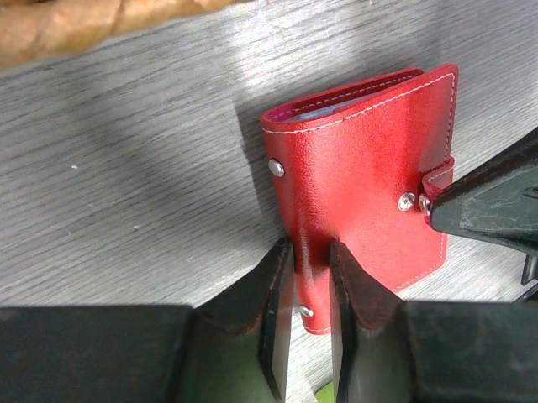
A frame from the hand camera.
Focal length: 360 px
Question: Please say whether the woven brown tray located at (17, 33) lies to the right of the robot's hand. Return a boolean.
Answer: False

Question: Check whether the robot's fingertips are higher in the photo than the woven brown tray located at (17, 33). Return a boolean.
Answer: False

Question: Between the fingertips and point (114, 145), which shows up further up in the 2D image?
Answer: Point (114, 145)

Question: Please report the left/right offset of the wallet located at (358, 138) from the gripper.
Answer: 0.7 inches right

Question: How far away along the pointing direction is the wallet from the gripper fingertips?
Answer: ~0.5 inches

